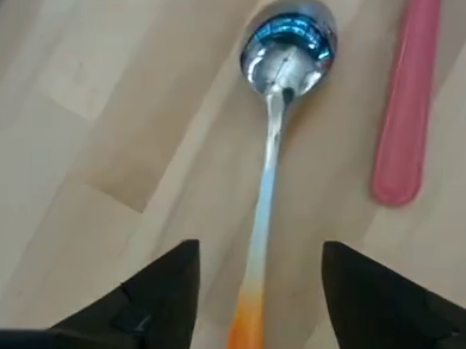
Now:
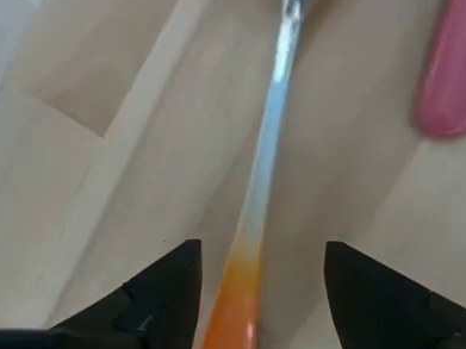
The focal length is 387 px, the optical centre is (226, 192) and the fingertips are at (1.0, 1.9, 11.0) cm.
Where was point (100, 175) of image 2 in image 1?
[139, 243]
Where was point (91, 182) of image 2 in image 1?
[132, 249]
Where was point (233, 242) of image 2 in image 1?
[243, 292]
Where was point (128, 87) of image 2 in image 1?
[160, 175]
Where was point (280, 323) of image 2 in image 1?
out of view
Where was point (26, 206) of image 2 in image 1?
[80, 269]
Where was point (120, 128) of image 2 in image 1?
[155, 205]
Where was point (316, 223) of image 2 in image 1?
[304, 275]
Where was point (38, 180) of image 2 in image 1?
[90, 248]
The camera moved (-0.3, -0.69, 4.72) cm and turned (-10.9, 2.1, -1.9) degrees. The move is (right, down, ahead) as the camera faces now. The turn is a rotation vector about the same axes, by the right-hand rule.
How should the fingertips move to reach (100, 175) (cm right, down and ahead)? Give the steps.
In image 1: (139, 243)
Lens distortion: small
Without the rotation = (139, 243) rotated by (10.9, -2.1, 1.9) degrees = (124, 166)
Parallax in x = 124 - 100 = 24 px
Pixels from centre = 124 - 226 = -102 px
Depth = (focal length × move right - pixels from centre × move ahead) / parallax = (387 × (-0.3) - (-102) × 4.72) / 24 = (-116.1 - (-481.44)) / 24 = 365.34 / 24 = 15.2 cm
Right of the camera = (x - centre x) × depth / focal length = (100 - 226) × 15.2 / 387 = -4.9 cm
Down from the camera = (y - centre y) × depth / focal length = (175 - 192) × 15.2 / 387 = -0.7 cm
From the fingertips = (right, down, depth) - fingertips = (-4.9, -0.7, 15.2) - (1.0, 1.9, 11.0) = (-5.9, -2.6, 4.2) cm
If I closed now, would that point be between the fingertips? no
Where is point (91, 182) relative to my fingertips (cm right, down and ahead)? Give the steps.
In image 1: (132, 249)
Lens distortion: small
Without the rotation = (132, 249) rotated by (10.9, -2.1, 1.9) degrees = (117, 172)
Parallax in x = 117 - 91 = 26 px
Pixels from centre = 117 - 226 = -109 px
Depth = (focal length × move right - pixels from centre × move ahead) / parallax = (387 × (-0.3) - (-109) × 4.72) / 26 = (-116.1 - (-514.48)) / 26 = 398.38 / 26 = 15.3 cm
Right of the camera = (x - centre x) × depth / focal length = (91 - 226) × 15.3 / 387 = -5.3 cm
Down from the camera = (y - centre y) × depth / focal length = (182 - 192) × 15.3 / 387 = -0.4 cm
From the fingertips = (right, down, depth) - fingertips = (-5.3, -0.4, 15.3) - (1.0, 1.9, 11.0) = (-6.3, -2.3, 4.3) cm
If I closed now, would that point be between the fingertips? no
